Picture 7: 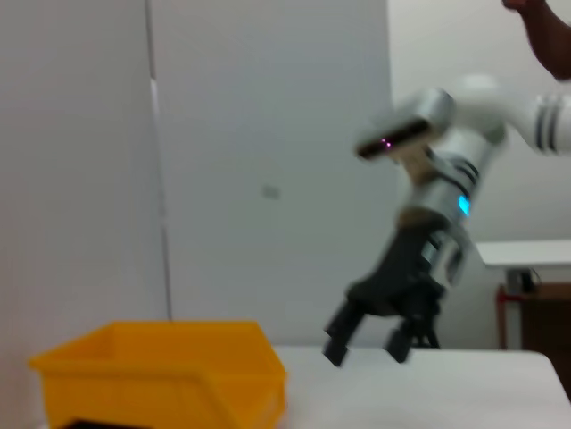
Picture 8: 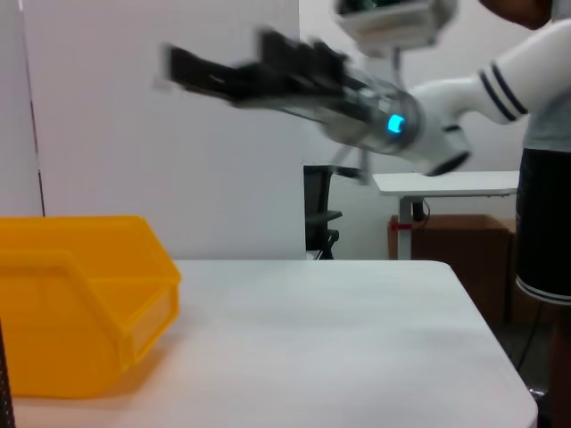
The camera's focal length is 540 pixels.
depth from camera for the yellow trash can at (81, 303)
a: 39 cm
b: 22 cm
a
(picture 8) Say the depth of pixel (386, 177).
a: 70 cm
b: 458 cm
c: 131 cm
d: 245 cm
d
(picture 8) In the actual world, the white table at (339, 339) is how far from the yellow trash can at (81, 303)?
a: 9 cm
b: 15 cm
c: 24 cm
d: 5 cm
c
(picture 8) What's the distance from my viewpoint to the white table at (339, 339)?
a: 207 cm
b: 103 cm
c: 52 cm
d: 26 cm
c
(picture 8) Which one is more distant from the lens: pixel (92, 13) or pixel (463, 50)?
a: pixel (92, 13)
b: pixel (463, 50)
b
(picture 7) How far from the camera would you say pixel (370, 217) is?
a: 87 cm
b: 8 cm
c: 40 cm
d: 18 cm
a
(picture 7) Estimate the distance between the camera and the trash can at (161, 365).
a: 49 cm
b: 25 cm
a
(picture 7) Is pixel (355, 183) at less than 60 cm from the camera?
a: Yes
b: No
b
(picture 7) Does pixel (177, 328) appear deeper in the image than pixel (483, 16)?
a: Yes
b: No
b
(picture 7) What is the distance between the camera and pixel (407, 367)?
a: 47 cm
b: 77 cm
b
